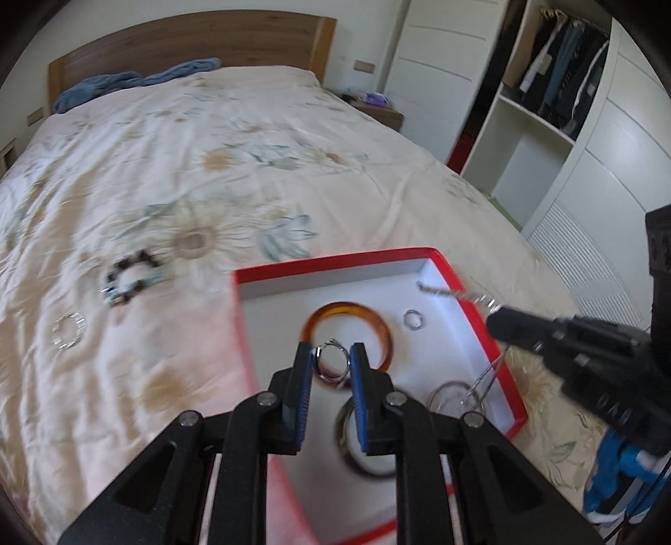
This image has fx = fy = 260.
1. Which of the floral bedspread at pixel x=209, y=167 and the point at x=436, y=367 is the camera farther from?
The floral bedspread at pixel x=209, y=167 is further away.
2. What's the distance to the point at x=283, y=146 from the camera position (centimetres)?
The depth is 42.6 cm.
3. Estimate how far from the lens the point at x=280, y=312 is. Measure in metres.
0.209 m or so.
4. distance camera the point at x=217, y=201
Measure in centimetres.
Close to 28.7 cm.
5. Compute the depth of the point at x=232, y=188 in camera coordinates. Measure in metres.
The camera is 0.309 m from the point at x=232, y=188.
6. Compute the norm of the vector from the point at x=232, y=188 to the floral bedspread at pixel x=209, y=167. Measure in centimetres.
That's roughly 8.8 cm.
